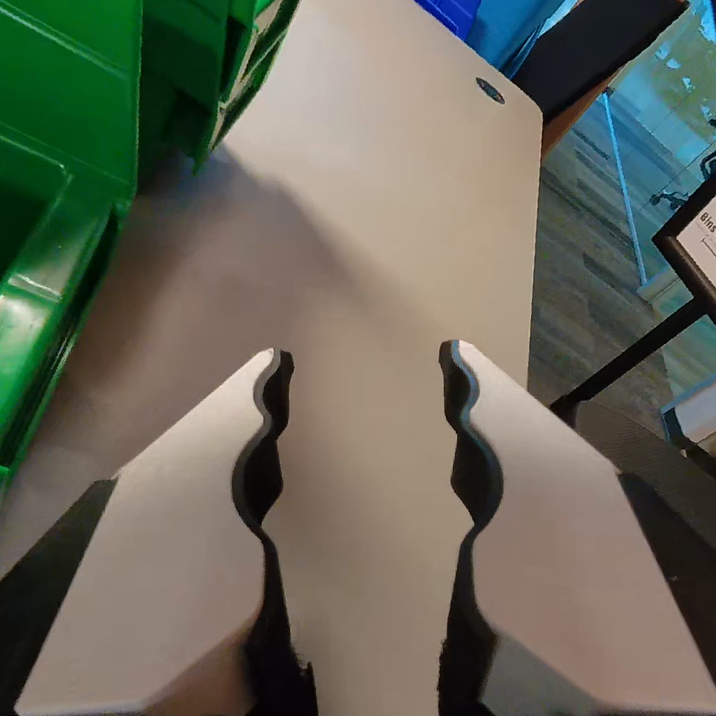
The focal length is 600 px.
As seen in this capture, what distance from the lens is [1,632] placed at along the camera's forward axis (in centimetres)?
6.8

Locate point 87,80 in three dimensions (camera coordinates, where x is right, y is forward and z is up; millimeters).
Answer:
(-59, 141, 59)

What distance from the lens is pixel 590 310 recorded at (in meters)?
2.711

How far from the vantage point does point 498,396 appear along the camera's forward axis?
0.111 meters

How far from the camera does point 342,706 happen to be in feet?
0.503

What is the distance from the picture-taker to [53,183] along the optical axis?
155 mm

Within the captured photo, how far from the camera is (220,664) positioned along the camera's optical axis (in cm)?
6.4

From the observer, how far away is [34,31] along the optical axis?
13.5 cm

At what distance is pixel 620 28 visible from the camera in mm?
1219

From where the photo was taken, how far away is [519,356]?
319 millimetres
